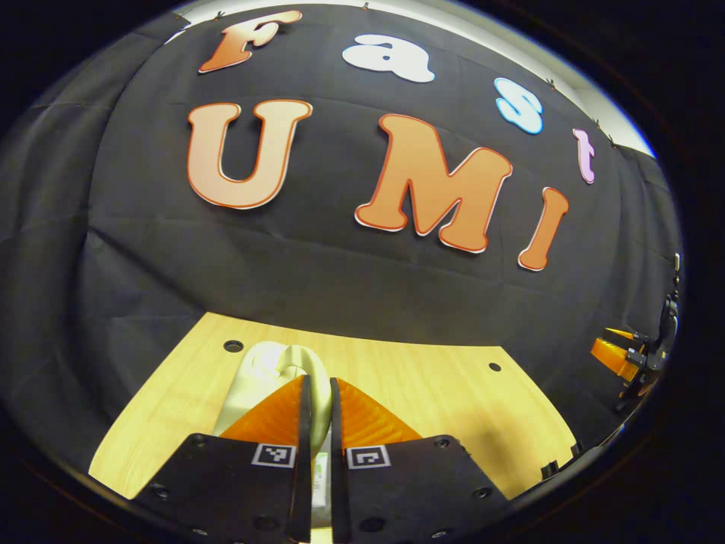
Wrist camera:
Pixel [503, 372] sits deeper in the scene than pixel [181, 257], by 0.223 m.
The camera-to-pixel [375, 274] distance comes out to 0.633 m.
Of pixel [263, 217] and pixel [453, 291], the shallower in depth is pixel [263, 217].
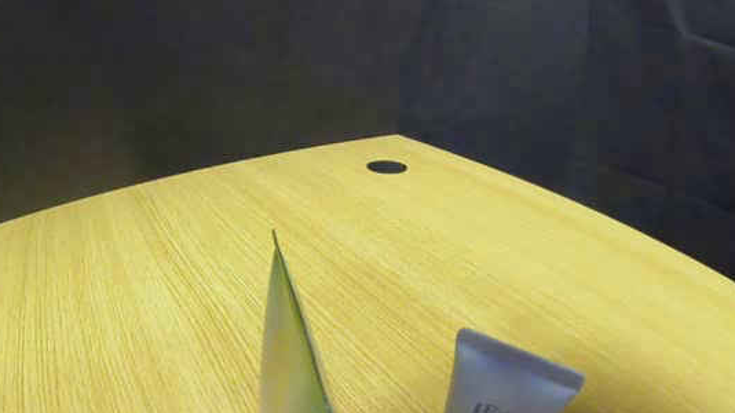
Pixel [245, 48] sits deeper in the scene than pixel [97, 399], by 0.338 m.
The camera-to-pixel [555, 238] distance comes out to 0.455 m.
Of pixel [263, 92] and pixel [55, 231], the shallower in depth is pixel [55, 231].
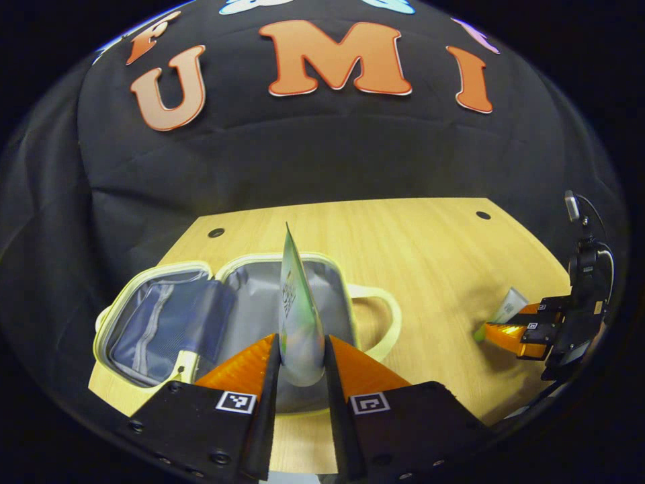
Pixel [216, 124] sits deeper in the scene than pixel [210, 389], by 0.389 m.
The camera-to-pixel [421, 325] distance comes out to 0.300 m.
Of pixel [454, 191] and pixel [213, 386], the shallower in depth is pixel [213, 386].
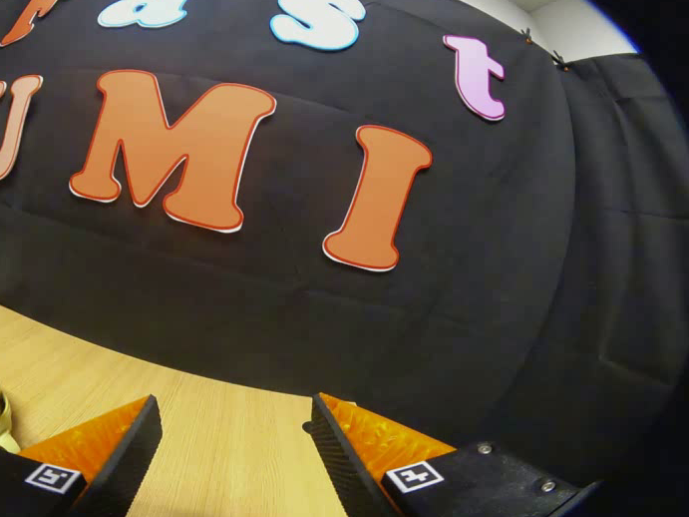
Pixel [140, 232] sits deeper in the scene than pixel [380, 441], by 0.390 m.
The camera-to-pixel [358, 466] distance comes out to 0.088 m.
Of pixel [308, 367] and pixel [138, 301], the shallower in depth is pixel [138, 301].
